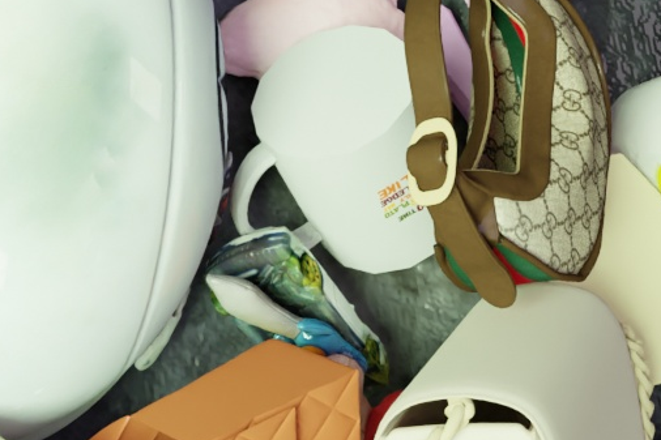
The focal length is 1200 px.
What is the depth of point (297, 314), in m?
0.54
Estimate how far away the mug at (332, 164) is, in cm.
54.6
